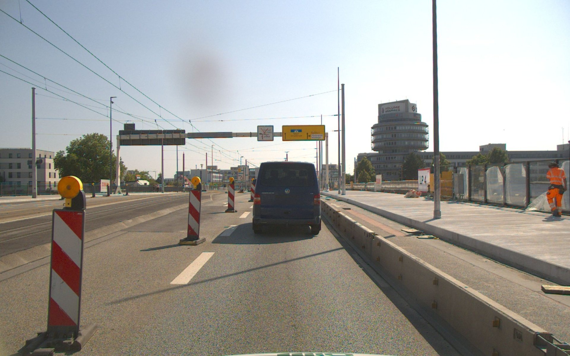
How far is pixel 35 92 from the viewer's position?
146ft

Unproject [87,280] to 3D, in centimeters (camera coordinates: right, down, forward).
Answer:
(-177, 88, 420)

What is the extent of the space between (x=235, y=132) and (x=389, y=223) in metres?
49.4

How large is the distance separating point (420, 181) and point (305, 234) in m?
25.9

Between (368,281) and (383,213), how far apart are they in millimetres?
14553

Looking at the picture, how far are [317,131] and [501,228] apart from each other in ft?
173

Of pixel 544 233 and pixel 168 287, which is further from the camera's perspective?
pixel 544 233

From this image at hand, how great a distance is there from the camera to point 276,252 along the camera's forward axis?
10.1m

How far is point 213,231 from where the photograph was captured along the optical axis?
13496 mm

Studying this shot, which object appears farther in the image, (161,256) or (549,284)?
(161,256)

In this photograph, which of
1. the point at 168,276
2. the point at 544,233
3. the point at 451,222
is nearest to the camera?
the point at 168,276

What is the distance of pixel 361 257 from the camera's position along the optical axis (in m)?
9.41

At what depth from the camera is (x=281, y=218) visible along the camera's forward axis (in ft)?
40.3

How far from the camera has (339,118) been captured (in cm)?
4808

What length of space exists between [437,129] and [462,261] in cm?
819

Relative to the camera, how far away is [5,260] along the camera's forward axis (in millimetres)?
7831

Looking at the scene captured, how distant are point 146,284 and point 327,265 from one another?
3.19 metres

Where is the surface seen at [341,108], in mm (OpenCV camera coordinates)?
(4772, -5843, 43926)

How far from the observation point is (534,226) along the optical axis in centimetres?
1290

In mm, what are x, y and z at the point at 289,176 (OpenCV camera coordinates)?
(-9, 21, 12421)

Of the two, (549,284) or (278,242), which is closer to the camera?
(549,284)

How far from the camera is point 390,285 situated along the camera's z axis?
696 cm

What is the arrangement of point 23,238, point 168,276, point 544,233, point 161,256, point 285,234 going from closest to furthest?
point 168,276, point 161,256, point 23,238, point 544,233, point 285,234
